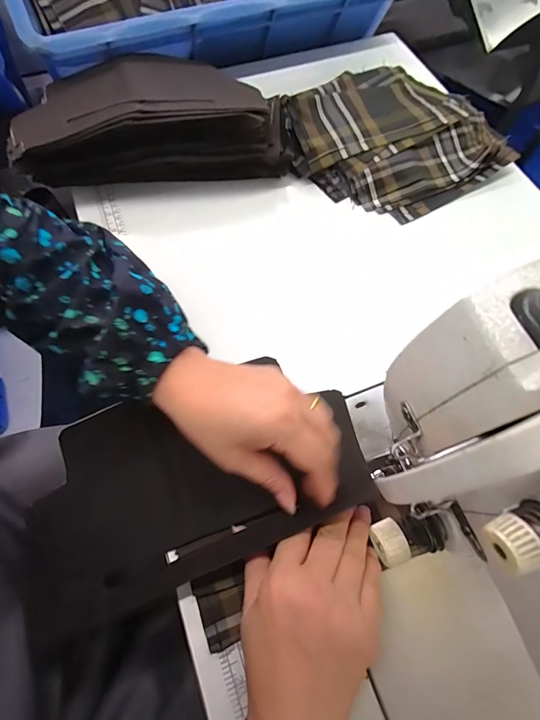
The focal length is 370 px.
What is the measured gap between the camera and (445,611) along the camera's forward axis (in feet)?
0.913

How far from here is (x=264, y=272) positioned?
0.472 metres

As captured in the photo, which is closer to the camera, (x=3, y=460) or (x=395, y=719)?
(x=395, y=719)

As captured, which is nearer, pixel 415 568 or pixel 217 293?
pixel 415 568

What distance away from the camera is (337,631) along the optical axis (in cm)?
21.6

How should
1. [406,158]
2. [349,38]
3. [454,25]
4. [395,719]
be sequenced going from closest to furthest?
1. [395,719]
2. [406,158]
3. [349,38]
4. [454,25]

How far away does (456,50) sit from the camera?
128.7 cm

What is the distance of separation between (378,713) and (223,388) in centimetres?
24.8

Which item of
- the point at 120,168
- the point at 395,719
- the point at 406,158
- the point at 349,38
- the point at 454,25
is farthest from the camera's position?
the point at 454,25

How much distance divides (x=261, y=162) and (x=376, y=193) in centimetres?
14.0

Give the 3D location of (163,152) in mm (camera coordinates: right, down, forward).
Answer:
(-115, -223, 394)

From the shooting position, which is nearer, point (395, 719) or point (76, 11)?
point (395, 719)

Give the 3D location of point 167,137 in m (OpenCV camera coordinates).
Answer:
(-0.108, -0.235, 0.387)

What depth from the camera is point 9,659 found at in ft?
0.804

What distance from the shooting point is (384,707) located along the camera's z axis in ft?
0.839

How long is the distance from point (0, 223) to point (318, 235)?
1.048 ft

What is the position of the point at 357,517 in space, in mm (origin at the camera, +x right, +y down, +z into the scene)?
(68, 123, 288)

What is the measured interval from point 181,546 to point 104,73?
53.5 centimetres

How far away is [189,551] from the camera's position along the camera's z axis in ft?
0.922

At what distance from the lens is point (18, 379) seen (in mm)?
699

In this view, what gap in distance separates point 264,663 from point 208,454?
12.8 cm

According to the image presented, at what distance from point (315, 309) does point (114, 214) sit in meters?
0.268

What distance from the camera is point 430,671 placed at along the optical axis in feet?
0.874
